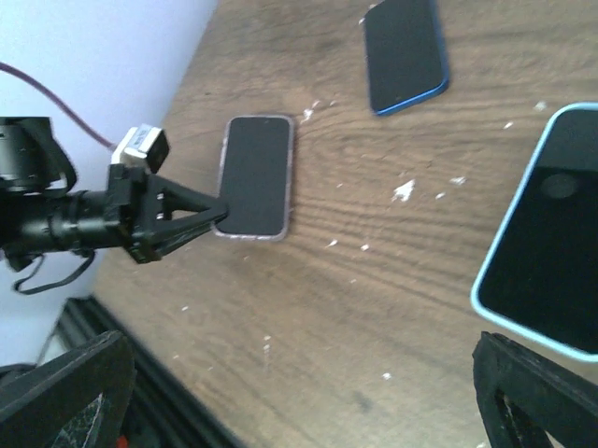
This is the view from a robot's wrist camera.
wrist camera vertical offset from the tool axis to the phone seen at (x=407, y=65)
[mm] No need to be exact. Up 62 mm
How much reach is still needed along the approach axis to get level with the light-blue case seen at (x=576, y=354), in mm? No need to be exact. About 76 mm
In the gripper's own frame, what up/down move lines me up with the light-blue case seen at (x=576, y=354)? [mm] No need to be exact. Down 74 mm
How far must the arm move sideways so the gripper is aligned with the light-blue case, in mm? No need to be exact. Right 147 mm
